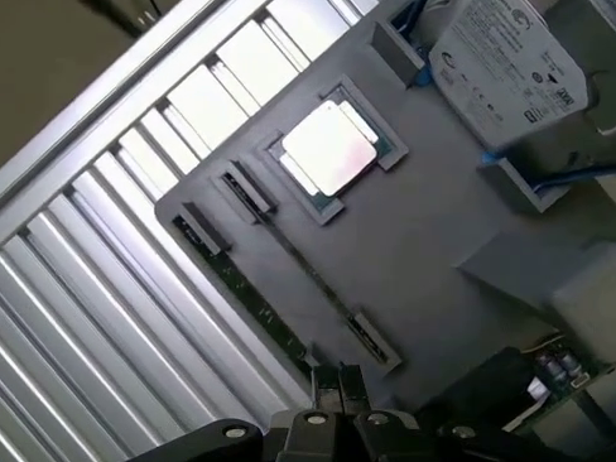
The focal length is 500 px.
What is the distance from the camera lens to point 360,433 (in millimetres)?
108

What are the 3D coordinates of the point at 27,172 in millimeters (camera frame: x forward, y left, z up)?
(304, 175, 37)

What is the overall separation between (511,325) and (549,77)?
0.506 ft

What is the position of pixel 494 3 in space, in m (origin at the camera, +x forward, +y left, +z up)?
(0.176, -0.065, 0.080)

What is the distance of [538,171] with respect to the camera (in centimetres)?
24.3

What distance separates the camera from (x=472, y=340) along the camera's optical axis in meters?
0.286

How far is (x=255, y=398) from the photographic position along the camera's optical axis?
30.5 centimetres

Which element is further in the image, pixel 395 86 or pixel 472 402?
pixel 395 86

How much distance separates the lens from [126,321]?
308 mm

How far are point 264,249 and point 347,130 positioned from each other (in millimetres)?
82

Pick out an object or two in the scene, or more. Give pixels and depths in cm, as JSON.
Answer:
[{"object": "processor", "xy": [330, 150], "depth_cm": 27.3}, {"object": "hard drive", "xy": [513, 58], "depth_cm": 19.1}, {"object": "ram", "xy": [254, 301], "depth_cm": 27.8}, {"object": "grey parts tray", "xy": [424, 249], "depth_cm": 28.6}]

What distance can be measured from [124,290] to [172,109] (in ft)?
0.382

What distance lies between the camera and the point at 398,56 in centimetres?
25.7

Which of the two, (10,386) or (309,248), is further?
(10,386)

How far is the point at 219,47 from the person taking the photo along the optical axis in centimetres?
29.9

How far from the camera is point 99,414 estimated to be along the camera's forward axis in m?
0.310

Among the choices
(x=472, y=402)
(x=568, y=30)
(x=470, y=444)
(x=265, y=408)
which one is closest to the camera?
(x=470, y=444)

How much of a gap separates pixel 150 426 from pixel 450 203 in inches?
9.01
